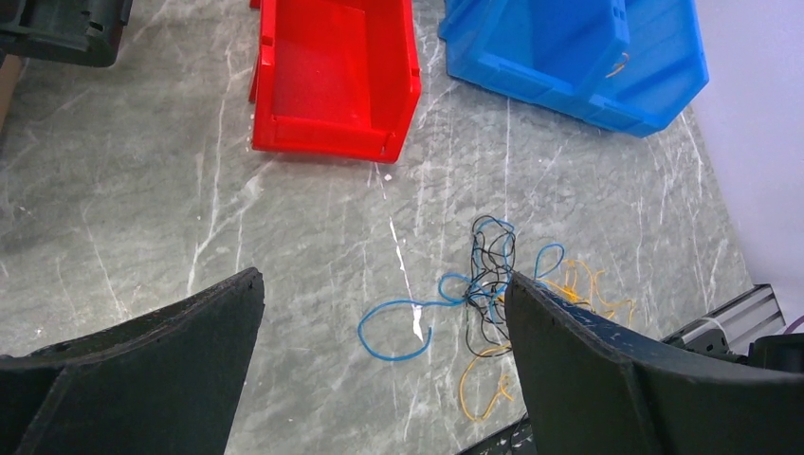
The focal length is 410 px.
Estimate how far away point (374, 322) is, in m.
0.348
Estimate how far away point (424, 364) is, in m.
0.361
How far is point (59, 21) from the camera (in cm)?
17.1
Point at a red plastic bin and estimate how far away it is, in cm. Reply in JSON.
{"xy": [336, 85], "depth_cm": 37.6}
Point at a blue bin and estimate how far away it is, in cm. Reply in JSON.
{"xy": [539, 49], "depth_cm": 49.7}
